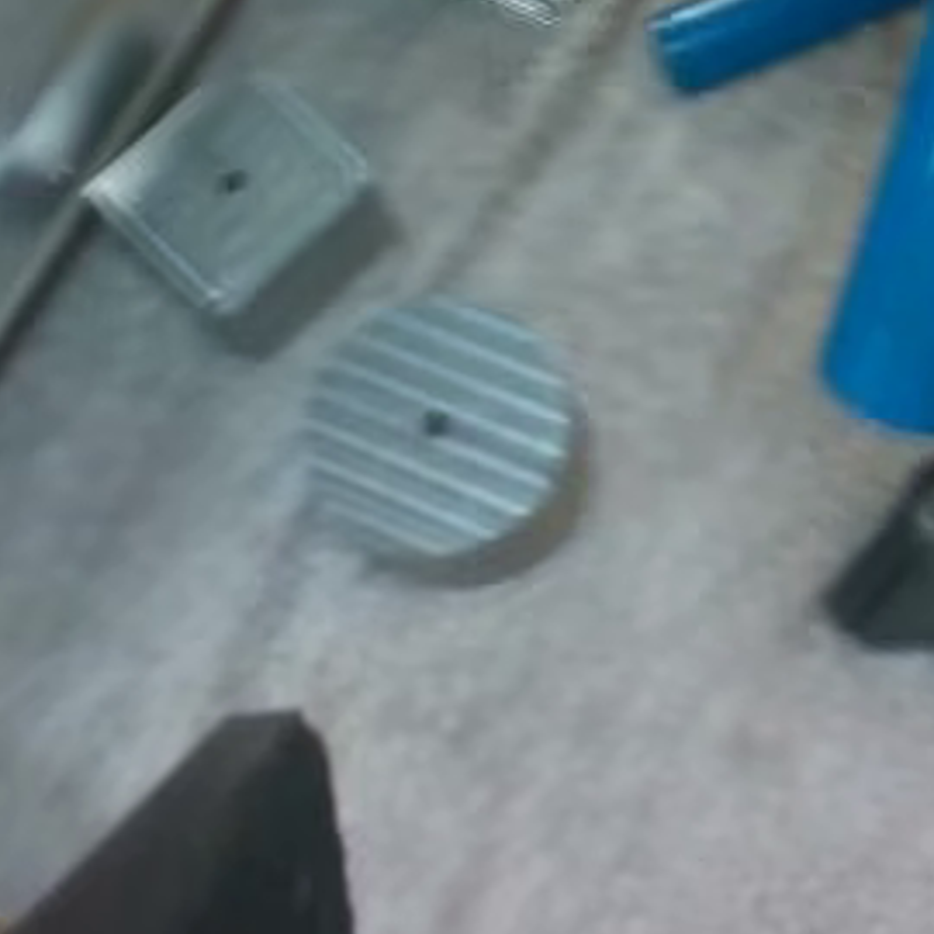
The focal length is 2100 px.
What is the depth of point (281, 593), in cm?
40.2
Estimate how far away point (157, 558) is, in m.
0.406
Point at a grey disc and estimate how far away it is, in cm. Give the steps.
Location: (441, 416)
Opposite edges: (442, 295), (442, 582)
Size in pixels = 582 - 295 = 287 px
Physical size ~ 5.2 cm
Depth = focal length * physical size / size in pixels = 2100 * 5.2 / 287 = 38.0 cm
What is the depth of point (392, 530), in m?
0.377
